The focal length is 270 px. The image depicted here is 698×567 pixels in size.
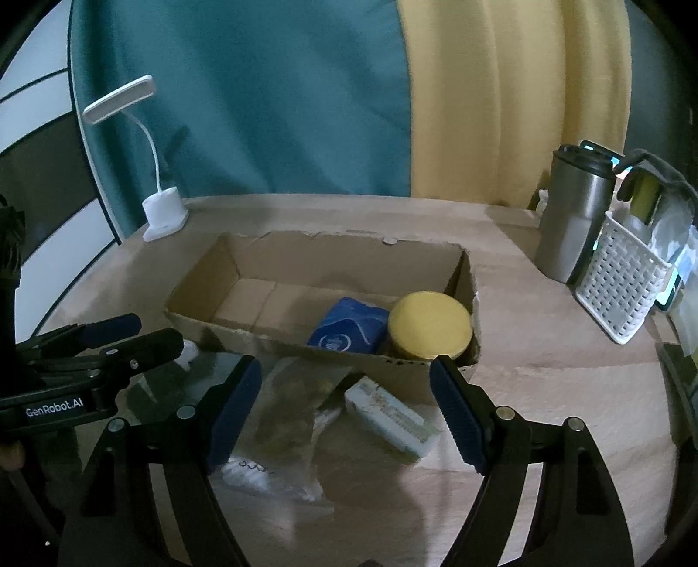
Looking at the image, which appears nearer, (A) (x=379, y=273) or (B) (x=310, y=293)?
(A) (x=379, y=273)

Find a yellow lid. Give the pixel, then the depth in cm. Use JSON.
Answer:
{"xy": [430, 325], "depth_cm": 16.6}

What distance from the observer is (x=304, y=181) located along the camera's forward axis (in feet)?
1.683

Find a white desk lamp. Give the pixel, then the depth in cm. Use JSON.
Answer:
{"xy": [163, 214], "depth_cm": 45.7}

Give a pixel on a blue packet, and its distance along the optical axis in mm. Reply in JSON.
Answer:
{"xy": [346, 329], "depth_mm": 225}

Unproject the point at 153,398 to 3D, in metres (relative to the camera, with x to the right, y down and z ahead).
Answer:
(-0.154, 0.091, 0.162)

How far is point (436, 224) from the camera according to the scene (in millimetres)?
396

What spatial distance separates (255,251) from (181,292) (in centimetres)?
9.4

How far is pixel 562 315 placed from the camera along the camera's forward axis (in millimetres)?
230

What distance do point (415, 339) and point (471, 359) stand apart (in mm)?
38

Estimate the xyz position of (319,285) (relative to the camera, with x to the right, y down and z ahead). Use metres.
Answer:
(-0.028, 0.000, 0.293)

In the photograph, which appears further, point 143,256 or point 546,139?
point 143,256

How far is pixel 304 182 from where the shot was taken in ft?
1.681

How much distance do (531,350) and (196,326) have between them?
0.297m

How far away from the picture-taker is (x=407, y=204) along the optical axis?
0.461 meters

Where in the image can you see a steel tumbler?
[573,214]

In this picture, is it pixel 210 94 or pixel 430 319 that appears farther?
pixel 210 94

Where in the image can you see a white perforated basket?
(621, 287)

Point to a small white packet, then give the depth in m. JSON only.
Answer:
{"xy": [392, 416], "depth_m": 0.145}

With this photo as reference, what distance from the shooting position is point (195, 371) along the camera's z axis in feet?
0.595

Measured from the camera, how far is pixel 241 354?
0.644 ft

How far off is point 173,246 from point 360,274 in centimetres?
37.4

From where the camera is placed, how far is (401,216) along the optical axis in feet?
1.390
